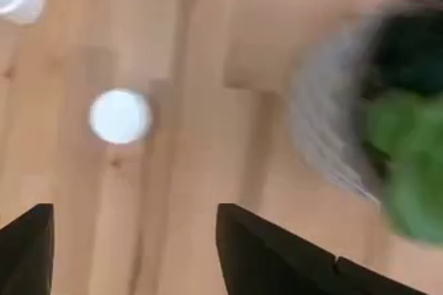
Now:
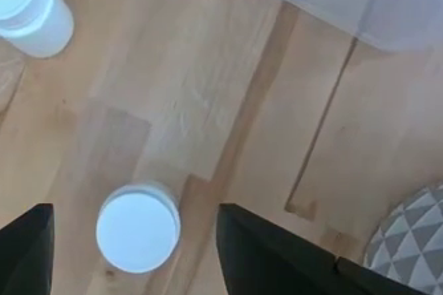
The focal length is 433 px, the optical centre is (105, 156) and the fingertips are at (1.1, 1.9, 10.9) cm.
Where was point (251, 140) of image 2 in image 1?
[189, 45]
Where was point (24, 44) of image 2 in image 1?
[13, 16]
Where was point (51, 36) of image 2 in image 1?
[30, 6]
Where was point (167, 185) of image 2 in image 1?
[138, 92]
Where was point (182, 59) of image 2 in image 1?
out of view
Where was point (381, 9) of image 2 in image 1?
out of view
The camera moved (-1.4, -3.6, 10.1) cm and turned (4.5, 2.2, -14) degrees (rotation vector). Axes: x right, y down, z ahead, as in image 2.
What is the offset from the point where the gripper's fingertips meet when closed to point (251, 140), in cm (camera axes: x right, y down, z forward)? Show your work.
Same point in image 1: (189, 45)
Lens distortion: small
Corrected for the turn = (189, 45) rotated by (-4.5, -2.2, 14) degrees = (191, 102)
Disparity in x = 191 - 251 = -60 px
Pixels from centre = 191 - 105 = 86 px
Depth = (focal length * move right - pixels from centre * move ahead) / disparity = (433 * (-1.4) - 86 * 10.1) / (-60) = (-606.2 - 868.6) / (-60) = -1474.8 / (-60) = 24.6 cm
Right of the camera = (x - centre x) * depth / focal length = (251 - 105) * 24.6 / 433 = 8.3 cm
Down from the camera = (y - centre y) * depth / focal length = (140 - 156) * 24.6 / 433 = -0.9 cm
From the fingertips = (right, down, depth) - fingertips = (8.3, -0.9, 24.6) - (1.1, 1.9, 10.9) = (7.2, -2.8, 13.7) cm
Is that point where the fingertips would close? no
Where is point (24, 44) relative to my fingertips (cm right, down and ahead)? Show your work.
Same point in image 1: (13, 16)
Lens distortion: small, but the parallax is too slight for a reliable depth
Depth by eye ≈ 23.7 cm
Right of the camera = (x - centre x) * depth / focal length = (24 - 105) * 23.7 / 433 = -4.4 cm
Down from the camera = (y - centre y) * depth / focal length = (44 - 156) * 23.7 / 433 = -6.1 cm
From the fingertips = (right, down, depth) - fingertips = (-4.4, -6.1, 23.7) - (1.1, 1.9, 10.9) = (-5.5, -8.0, 12.8) cm
Is that point where the fingertips would close? no
